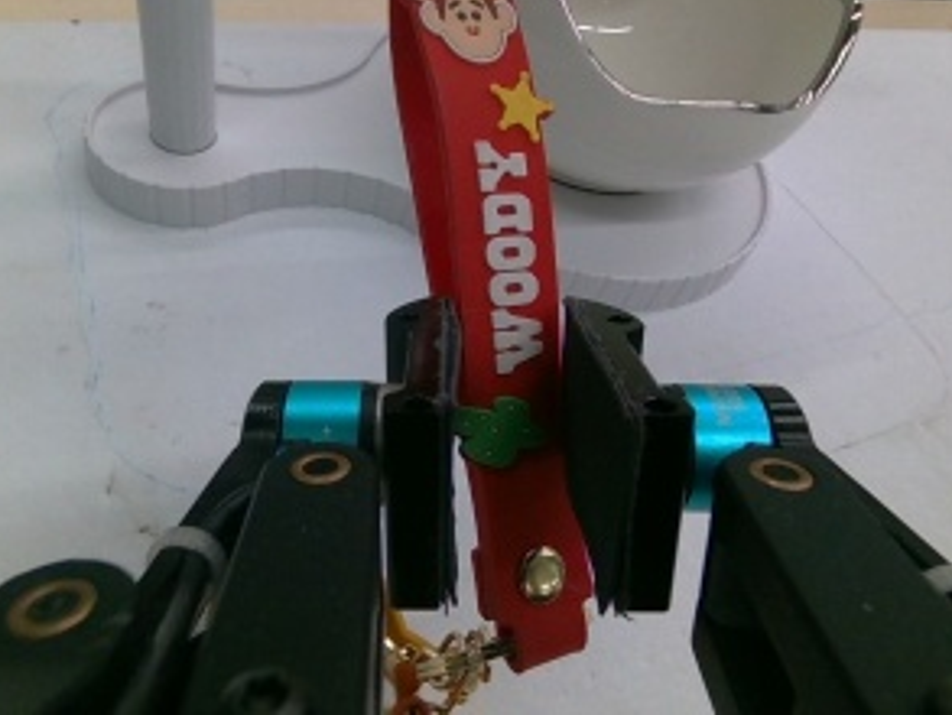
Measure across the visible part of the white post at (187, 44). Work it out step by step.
True span ≈ 1.8 cm
Endpoints: (145, 45), (213, 44)
Span in pixels = √((213 − 145)² + (45 − 44)²) = 68 px
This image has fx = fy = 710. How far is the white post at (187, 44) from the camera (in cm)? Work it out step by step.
Depth = focal length × true span ÷ span in pixels = 710 × 1.8 ÷ 68 = 18.8 cm
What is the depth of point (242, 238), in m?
0.22
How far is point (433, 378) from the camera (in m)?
0.08
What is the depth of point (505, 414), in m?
0.10
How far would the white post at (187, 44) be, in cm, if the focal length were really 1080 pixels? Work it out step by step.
Depth = focal length × true span ÷ span in pixels = 1080 × 1.8 ÷ 68 = 28.6 cm
